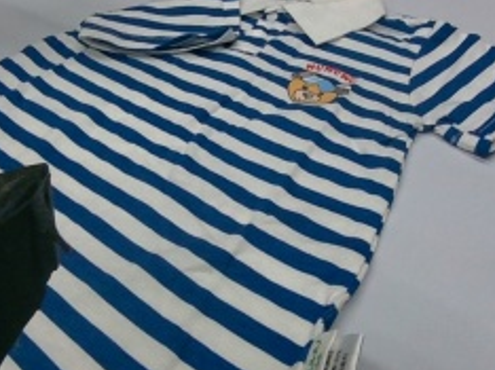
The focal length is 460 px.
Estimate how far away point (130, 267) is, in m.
0.197
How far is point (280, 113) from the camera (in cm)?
27.2
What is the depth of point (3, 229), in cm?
6.9
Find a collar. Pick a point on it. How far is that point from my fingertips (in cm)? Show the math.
Where the fingertips would meet: pixel (274, 184), depth ≈ 11.2 cm
Collar: pixel (331, 13), depth ≈ 34.5 cm
Ahead = object depth - fingertip depth = 34.5 - 11.2 = 23.3 cm
Right of the fingertips ≈ 6.2 cm
Down from the fingertips ≈ -11.2 cm
Straight-line distance = √(ahead² + right² + down²) = √(23.3² + 6.2² + (-11.2)²) = 26.6 cm
